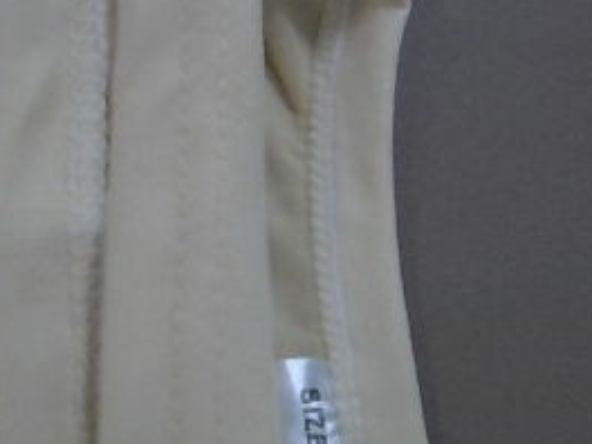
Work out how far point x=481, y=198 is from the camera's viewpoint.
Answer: Close to 19.5 cm.
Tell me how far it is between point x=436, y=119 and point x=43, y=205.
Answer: I'd say 7.8 cm.
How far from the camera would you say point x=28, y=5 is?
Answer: About 17.1 cm from the camera.
